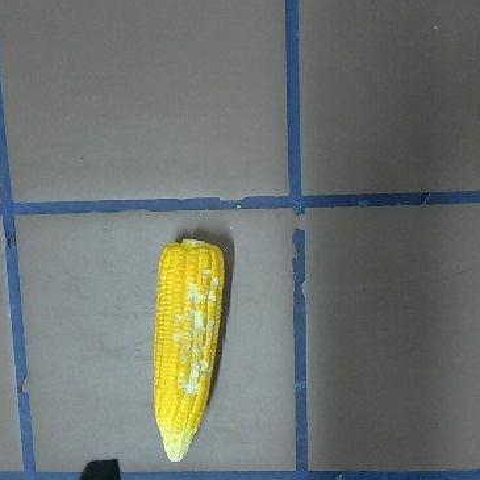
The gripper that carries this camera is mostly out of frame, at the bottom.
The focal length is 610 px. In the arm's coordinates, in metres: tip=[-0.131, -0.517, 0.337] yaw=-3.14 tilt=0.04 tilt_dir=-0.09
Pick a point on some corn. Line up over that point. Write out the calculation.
Corn: at (191, 271)
Where the gripper would land: (288, 278)
Offset right in the picture ≈ -0.074 m
Offset up in the picture ≈ 0.013 m
Picture right, in the arm's axes = (cos(yaw), sin(yaw)) = (cos(-3.14), sin(-3.14)) = (-1.000, -0.002)
Picture up, in the arm's axes = (-sin(yaw), cos(yaw)) = (0.002, -1.000)
Move = offset right × picture right + offset up × picture up = -0.074 × (-1.000, -0.002) + 0.013 × (0.002, -1.000) = (0.074, -0.013) m
New position = tip + move = (-0.131, -0.517) + (0.074, -0.013) = (-0.057, -0.530) m
Length of the move = √(0.074² + (-0.013)²) = 0.075 m
Lined up before moving (within 0.02 m)? 0.075 ≥ 0.02, so no
